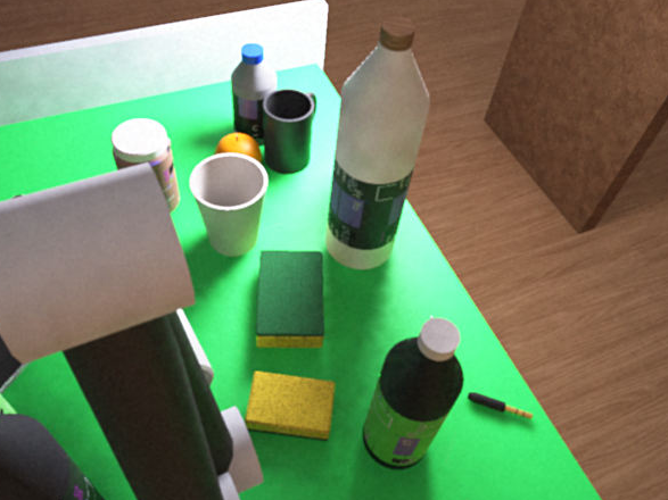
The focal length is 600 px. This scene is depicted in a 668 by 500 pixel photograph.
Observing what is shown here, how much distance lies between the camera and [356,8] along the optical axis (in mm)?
2383

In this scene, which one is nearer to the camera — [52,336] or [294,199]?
[52,336]

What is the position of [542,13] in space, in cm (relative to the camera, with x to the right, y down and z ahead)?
(56.5, -64.4, 163.7)

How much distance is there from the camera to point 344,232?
70.5 centimetres

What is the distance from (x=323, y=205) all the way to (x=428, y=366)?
383 mm

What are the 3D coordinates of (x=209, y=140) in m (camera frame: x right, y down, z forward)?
(-0.178, -0.158, 0.866)

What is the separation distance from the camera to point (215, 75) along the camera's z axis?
36.71 inches

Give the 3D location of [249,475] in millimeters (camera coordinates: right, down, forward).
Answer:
(-67, 180, 483)

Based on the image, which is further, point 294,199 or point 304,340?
point 294,199

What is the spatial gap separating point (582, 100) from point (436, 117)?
1.747ft

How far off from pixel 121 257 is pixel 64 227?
24mm

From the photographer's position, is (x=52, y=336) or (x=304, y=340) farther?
(x=304, y=340)

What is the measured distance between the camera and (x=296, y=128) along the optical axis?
77.3cm

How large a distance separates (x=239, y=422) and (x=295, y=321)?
185 millimetres

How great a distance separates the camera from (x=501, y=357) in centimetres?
69.2

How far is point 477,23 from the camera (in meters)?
2.384

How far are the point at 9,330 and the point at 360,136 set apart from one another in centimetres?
41.2

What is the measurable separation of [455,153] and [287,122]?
4.118 feet

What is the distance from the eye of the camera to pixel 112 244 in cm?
23.2

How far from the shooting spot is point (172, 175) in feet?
2.420

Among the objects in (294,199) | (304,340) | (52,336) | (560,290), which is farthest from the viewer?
(560,290)

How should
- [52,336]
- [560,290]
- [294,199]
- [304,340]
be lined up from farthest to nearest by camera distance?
[560,290], [294,199], [304,340], [52,336]

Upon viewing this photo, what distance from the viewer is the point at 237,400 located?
637mm
